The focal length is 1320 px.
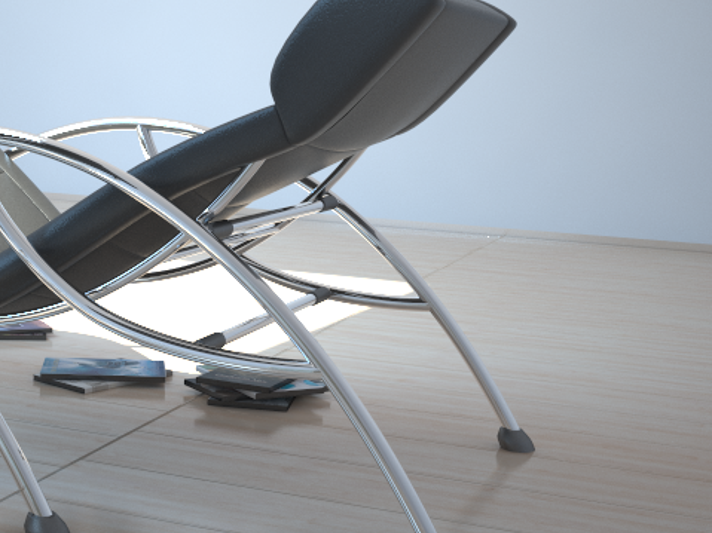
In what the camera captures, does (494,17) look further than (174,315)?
No

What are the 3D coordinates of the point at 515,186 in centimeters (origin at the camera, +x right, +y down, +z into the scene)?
(81, -42, 696)

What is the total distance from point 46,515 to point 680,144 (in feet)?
16.8

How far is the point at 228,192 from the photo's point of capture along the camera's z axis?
226 cm

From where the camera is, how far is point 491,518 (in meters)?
2.42

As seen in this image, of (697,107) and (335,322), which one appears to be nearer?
(335,322)

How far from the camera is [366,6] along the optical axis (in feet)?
6.93

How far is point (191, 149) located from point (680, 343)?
2.41 metres

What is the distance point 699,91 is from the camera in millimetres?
6654

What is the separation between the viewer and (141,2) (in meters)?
7.43

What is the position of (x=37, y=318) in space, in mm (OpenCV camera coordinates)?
(-590, 97, 2404)

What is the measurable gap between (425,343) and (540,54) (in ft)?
10.5

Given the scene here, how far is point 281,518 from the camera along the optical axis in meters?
2.34

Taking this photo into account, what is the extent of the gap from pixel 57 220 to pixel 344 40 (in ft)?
2.09

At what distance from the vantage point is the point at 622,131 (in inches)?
267

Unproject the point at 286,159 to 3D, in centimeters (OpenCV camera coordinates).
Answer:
(-12, -19, 234)

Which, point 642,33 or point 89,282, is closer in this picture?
point 89,282

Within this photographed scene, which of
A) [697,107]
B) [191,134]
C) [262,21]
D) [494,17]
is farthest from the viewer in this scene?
[262,21]

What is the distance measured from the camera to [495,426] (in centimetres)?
308

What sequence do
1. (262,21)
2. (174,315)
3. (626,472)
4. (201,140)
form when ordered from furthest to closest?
(262,21) > (174,315) > (626,472) > (201,140)

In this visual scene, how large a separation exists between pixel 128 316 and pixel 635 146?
11.3 ft

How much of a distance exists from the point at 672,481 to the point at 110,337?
1.73 m

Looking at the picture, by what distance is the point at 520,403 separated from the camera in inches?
131
